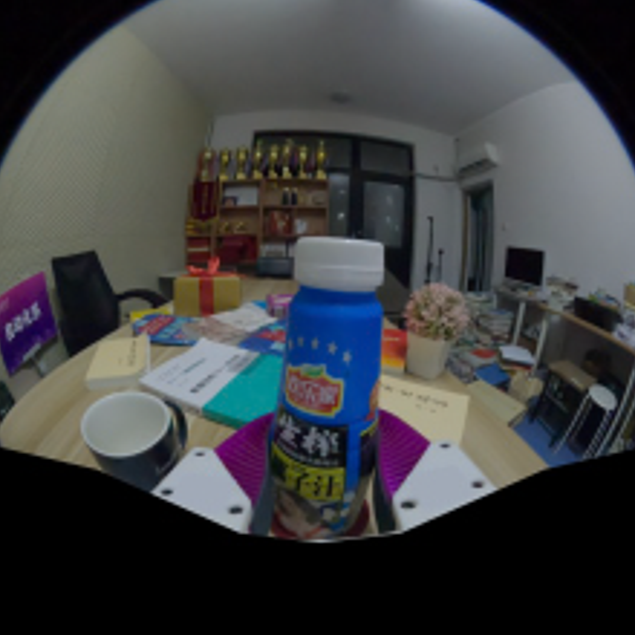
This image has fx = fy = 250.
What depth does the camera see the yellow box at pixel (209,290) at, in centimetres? Looking through the camera, the yellow box at pixel (209,290) is about 67.3 cm away.
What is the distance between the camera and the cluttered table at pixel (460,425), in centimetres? The camera sees the cluttered table at pixel (460,425) at a depth of 26.1 cm.
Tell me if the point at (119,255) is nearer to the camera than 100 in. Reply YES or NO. YES.
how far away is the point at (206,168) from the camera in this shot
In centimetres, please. The distance from the camera to the point at (206,168) is 276.4 cm.
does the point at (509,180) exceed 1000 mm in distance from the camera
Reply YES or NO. YES.
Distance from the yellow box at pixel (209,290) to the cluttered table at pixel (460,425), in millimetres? The estimated distance from the yellow box at pixel (209,290) to the cluttered table at pixel (460,425) is 676 mm.
